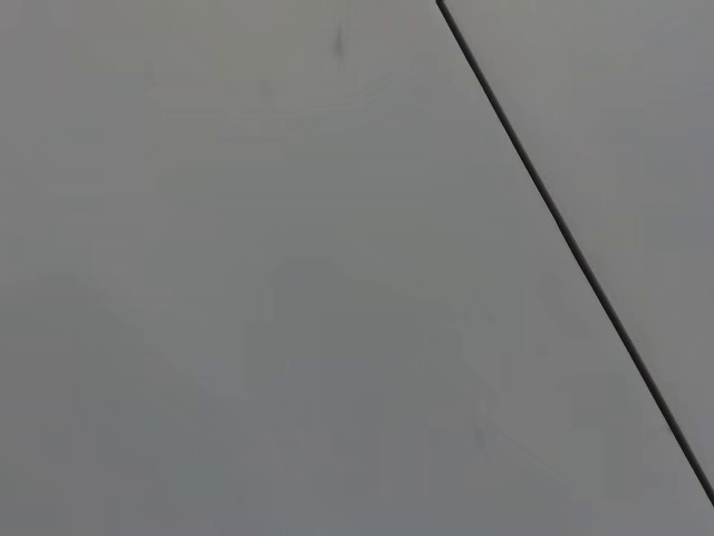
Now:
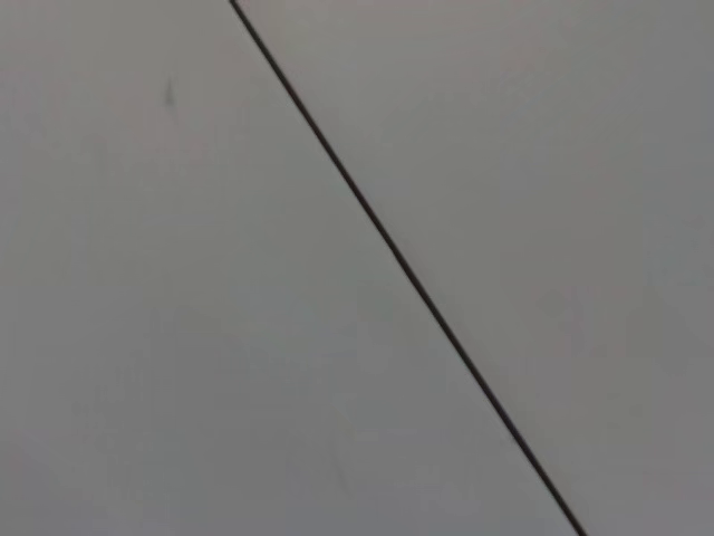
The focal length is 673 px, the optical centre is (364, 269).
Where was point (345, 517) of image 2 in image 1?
[480, 482]
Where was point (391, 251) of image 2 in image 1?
[551, 219]
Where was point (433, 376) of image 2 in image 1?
[585, 354]
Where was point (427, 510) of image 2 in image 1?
[566, 488]
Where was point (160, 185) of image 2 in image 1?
[321, 134]
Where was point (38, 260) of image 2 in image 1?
[205, 199]
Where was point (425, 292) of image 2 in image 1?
[585, 265]
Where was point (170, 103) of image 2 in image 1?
[337, 51]
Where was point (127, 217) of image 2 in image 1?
[289, 164]
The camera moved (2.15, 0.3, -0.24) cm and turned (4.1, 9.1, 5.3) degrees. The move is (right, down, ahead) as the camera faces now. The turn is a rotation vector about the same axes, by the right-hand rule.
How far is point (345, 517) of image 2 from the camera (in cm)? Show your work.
In image 1: (480, 482)
Lens distortion: small
Without the rotation = (480, 482) rotated by (-4.1, -9.1, -5.3) degrees = (395, 525)
Parallax in x = 395 - 345 = 50 px
Pixels from centre = 395 - 364 = 31 px
Depth = (focal length · move right - pixels from centre · move ahead) / parallax = (673 · 2.15 - 31 · (-0.24)) / 50 = (1446.95 - (-7.44)) / 50 = 1454.39 / 50 = 29.1 cm
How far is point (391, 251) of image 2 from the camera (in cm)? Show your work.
In image 1: (551, 219)
Lens distortion: small
Without the rotation = (551, 219) rotated by (-4.1, -9.1, -5.3) degrees = (437, 256)
Parallax in x = 437 - 391 = 46 px
Pixels from centre = 437 - 364 = 73 px
Depth = (focal length · move right - pixels from centre · move ahead) / parallax = (673 · 2.15 - 73 · (-0.24)) / 46 = (1446.95 - (-17.52)) / 46 = 1464.47 / 46 = 31.8 cm
